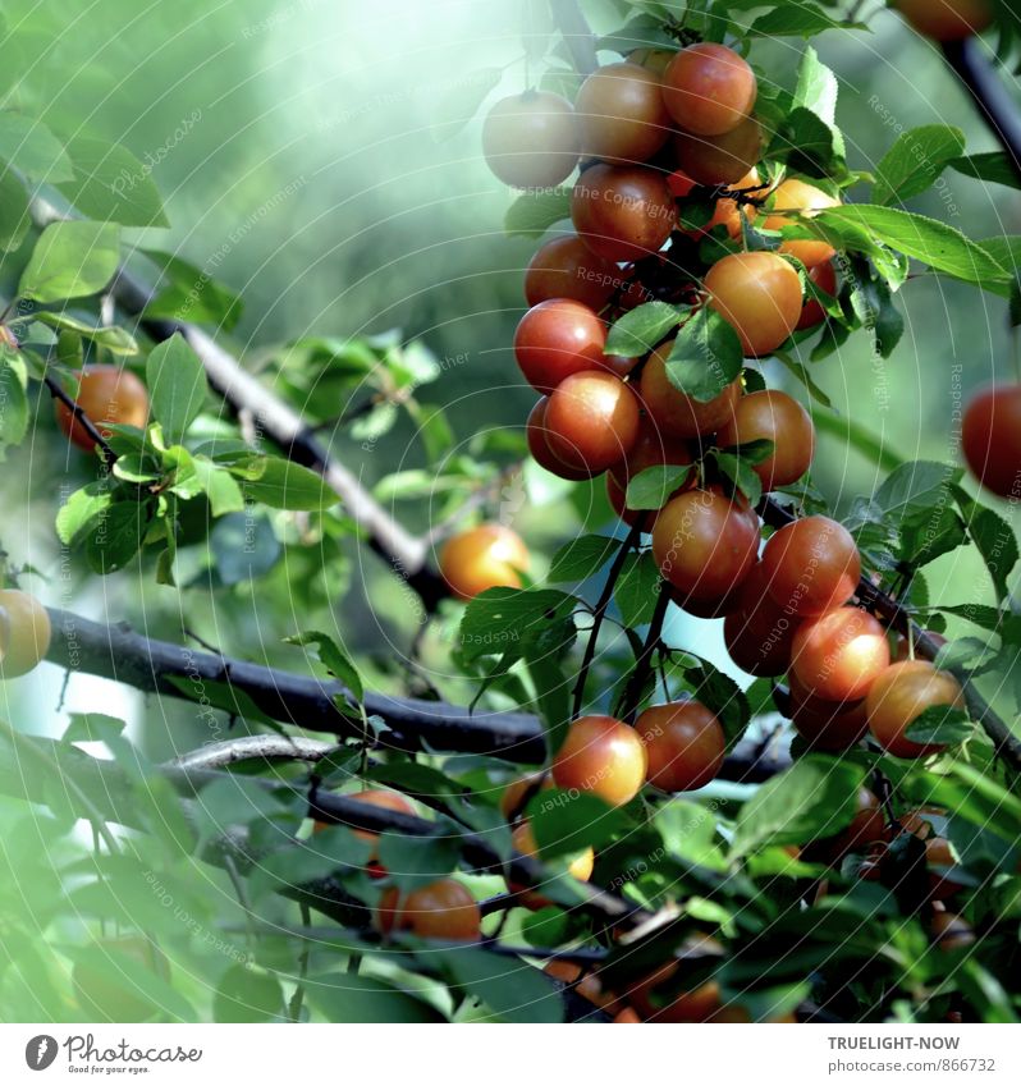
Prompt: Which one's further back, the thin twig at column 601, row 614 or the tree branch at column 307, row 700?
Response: The tree branch.

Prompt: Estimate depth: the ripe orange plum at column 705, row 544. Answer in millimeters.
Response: About 486 mm.

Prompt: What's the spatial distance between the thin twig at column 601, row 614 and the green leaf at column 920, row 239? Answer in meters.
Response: About 0.130 m.

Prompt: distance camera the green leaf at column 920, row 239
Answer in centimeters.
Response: About 50.0 cm.

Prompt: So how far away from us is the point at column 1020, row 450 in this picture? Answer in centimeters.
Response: About 53.3 cm.

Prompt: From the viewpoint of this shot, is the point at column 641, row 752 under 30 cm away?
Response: No.

